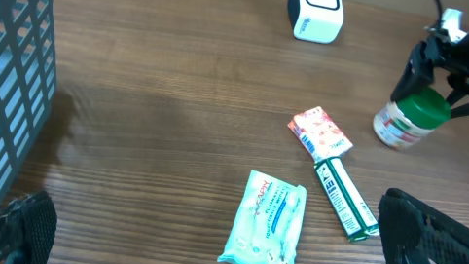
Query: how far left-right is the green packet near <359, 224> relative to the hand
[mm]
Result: right by 158
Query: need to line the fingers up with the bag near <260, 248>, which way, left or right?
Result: right
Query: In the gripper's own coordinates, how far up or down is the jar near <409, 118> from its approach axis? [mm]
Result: down by 145
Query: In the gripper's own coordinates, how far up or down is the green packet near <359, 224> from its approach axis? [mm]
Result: down by 214
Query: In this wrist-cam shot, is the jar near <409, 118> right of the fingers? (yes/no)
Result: Yes.
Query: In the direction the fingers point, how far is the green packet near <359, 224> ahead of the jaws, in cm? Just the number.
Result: 18.3
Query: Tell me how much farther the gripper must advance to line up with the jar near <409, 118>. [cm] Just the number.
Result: 30.2
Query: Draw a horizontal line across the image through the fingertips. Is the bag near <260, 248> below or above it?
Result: Below.
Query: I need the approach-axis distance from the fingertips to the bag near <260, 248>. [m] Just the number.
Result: 0.139
